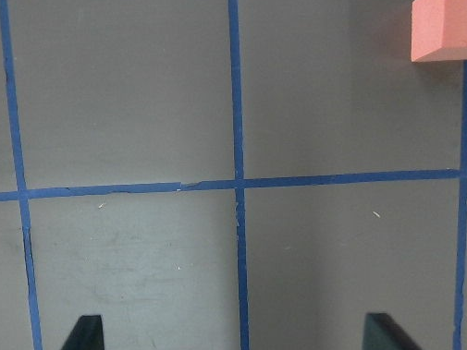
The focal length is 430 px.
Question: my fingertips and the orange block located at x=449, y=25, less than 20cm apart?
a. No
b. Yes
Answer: a

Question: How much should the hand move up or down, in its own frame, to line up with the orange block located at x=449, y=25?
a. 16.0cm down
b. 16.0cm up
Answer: b

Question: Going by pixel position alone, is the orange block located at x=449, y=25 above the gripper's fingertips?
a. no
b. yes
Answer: b

